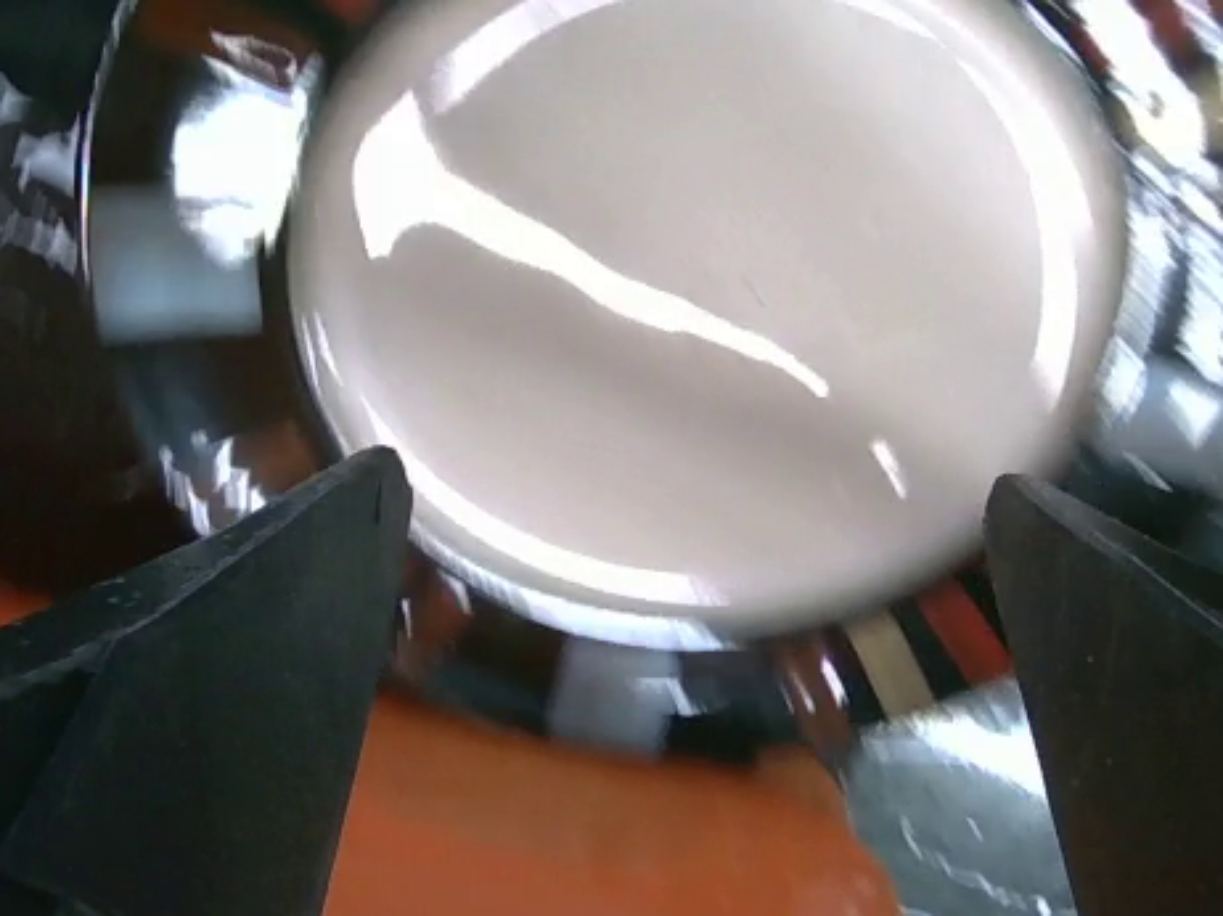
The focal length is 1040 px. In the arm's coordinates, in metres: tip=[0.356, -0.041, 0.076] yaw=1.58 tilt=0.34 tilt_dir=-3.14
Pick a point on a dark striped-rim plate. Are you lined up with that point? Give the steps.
Dark striped-rim plate: at (702, 250)
Spot straight below the gripper: (688, 288)
Gap right in the image ~ 0.003 m
Gap up in the image ~ 0.008 m
Image right, in the arm's axes = (cos(yaw), sin(yaw)) = (cos(1.58), sin(1.58)) = (-0.009, 1.000)
Image up, in the arm's axes = (-sin(yaw), cos(yaw)) = (-1.000, -0.009)
Move = gap right * image right + gap up * image up = 0.003 * (-0.009, 1.000) + 0.008 * (-1.000, -0.009) = (-0.008, 0.003) m
Target = tip + move = (0.356, -0.041) + (-0.008, 0.003) = (0.348, -0.038) m
Length of the move = sqrt((-0.008)**2 + 0.003**2) = 0.009 m
Lined up (within 0.02 m)? 0.009 < 0.02, so yes
